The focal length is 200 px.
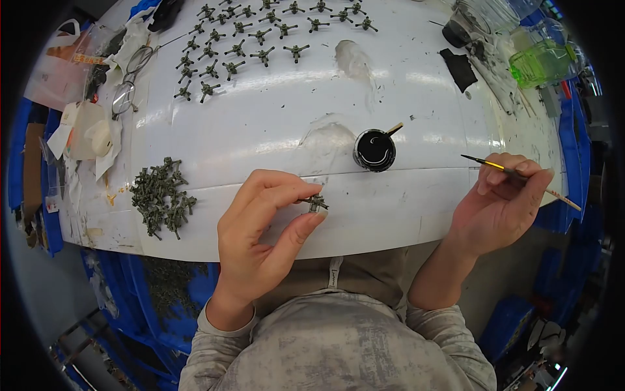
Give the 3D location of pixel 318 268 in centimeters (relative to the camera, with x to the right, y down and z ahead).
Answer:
(1.2, 13.4, 37.0)

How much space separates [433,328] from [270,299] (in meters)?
0.288

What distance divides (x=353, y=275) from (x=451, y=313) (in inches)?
7.86

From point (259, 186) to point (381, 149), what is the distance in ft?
0.355

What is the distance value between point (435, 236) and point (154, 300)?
0.894 meters

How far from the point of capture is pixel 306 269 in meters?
0.371

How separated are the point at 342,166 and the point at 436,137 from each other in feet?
0.405

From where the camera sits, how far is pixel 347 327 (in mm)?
200

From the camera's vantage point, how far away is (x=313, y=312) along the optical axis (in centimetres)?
24.5

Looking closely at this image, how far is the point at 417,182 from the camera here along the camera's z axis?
203 mm

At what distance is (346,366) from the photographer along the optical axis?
158 mm

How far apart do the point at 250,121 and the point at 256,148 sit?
0.030 m

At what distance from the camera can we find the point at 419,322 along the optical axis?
0.810 ft

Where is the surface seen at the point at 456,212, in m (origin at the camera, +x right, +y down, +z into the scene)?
(0.150, 0.015, 0.170)

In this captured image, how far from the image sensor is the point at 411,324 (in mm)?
266

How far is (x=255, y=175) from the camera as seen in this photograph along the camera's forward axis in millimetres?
141

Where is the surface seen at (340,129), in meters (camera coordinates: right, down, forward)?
(0.028, -0.070, 0.195)

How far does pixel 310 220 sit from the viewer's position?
0.147 m
